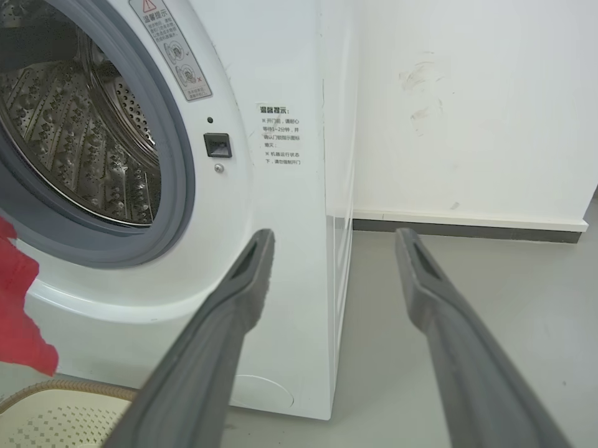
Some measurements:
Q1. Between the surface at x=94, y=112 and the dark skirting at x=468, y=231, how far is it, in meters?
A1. It comes to 1.021 m.

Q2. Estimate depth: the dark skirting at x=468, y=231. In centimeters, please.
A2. Roughly 91.4 cm.

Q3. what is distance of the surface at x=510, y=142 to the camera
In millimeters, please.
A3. The depth is 754 mm.

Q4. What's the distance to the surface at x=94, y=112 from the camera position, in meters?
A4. Looks like 0.680 m.

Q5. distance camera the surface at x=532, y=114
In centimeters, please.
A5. Close to 70.7 cm.

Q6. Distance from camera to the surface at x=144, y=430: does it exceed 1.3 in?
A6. Yes.

